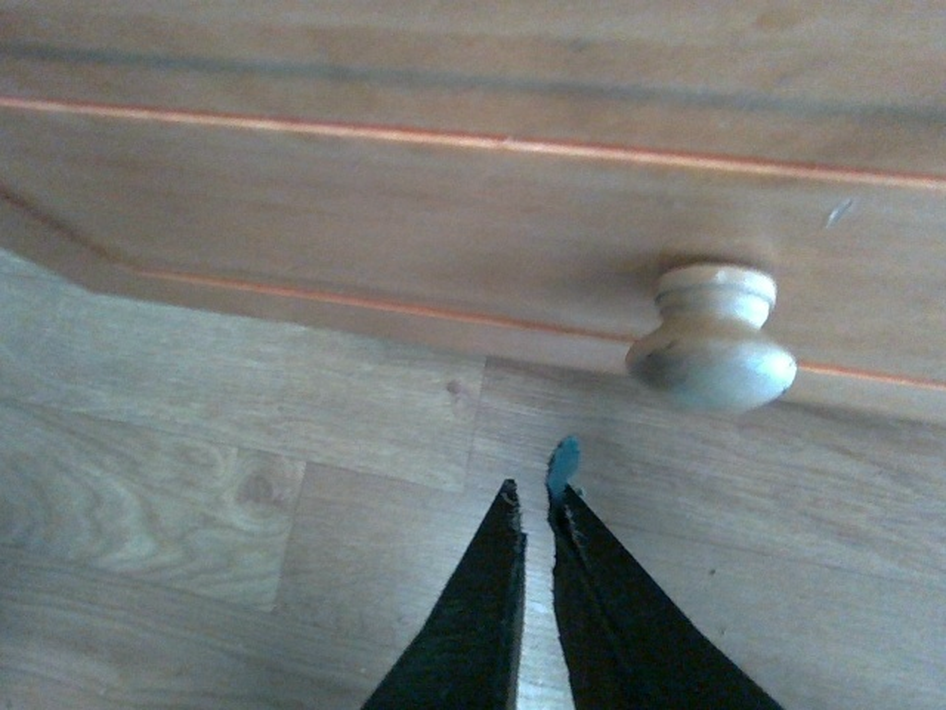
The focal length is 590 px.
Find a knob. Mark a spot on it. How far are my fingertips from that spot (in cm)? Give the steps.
Where the fingertips would meet: at (520, 494), depth ≈ 10.0 cm
Knob: at (711, 358), depth ≈ 7.8 cm
Forward = object depth - fingertip depth = 7.8 - 10.0 = -2.2 cm
Right of the fingertips ≈ 2.4 cm
Down from the fingertips ≈ -2.3 cm
Straight-line distance = sqrt(forward^2 + right^2 + down^2) = sqrt((-2.2)^2 + 2.4^2 + (-2.3)^2) = 4.0 cm
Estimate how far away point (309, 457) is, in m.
0.447
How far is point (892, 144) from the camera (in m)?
0.060
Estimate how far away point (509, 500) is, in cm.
9.3
